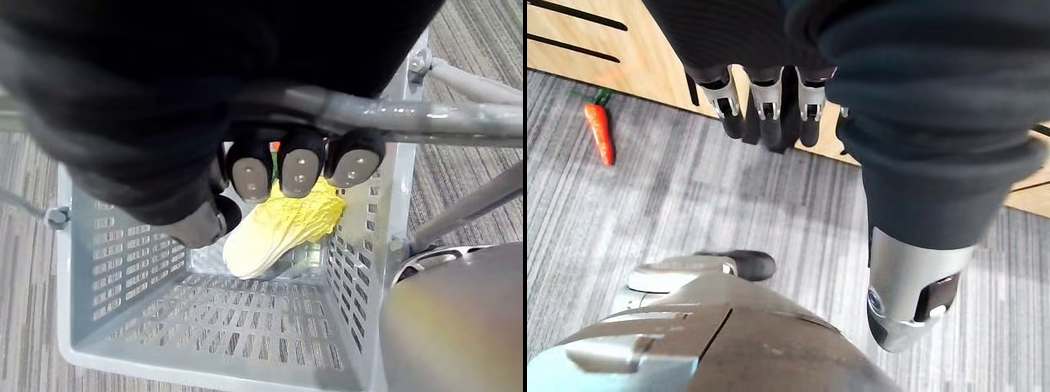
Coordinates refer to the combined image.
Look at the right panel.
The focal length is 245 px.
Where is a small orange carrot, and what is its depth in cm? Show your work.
Pixel: (600, 135)
Edges: (597, 93), (601, 161)
Span in the image = √((601 − 597)² + (161 − 93)²) = 68 px
True span ≈ 17.5 cm
Depth = focal length × true span ÷ span in the image = 245 × 17.5 ÷ 68 = 63.1 cm
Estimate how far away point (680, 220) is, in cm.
58.8
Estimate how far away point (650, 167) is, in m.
0.606
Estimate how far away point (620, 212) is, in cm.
57.1
